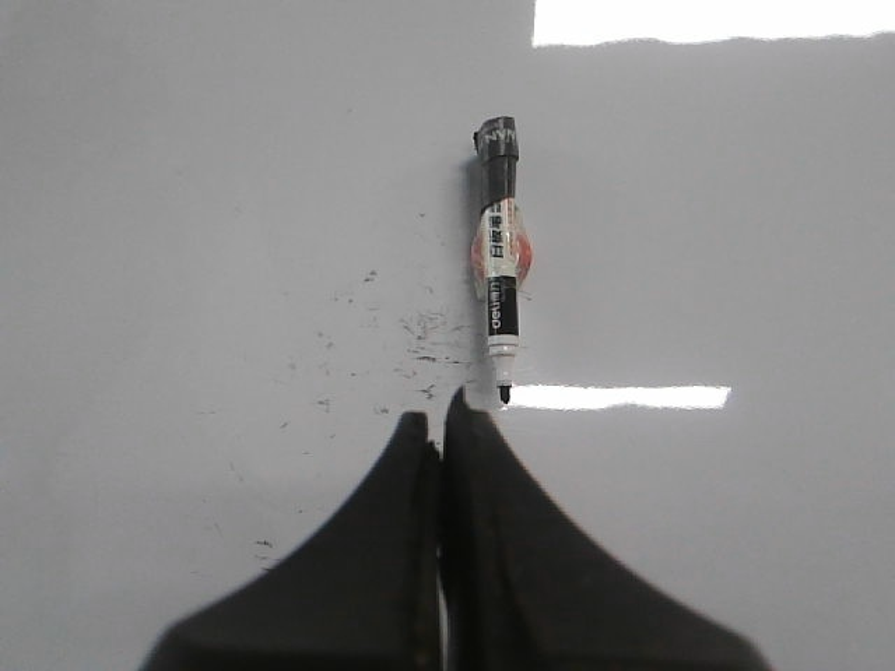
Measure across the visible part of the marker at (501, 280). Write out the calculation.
Physical span ≈ 13.3 cm
Opposite edges: (501, 118), (501, 399)
Apparent span = 399 − 118 = 281 px
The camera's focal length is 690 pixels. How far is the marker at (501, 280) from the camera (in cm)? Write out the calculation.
Depth = focal length × physical span ÷ apparent span = 690 × 13.3 ÷ 281 = 32.7 cm
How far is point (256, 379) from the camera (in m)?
0.336
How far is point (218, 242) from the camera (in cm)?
34.9
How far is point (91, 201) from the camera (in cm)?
35.2
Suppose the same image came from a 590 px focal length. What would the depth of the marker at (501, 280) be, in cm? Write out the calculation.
Depth = focal length × physical span ÷ apparent span = 590 × 13.3 ÷ 281 = 27.9 cm
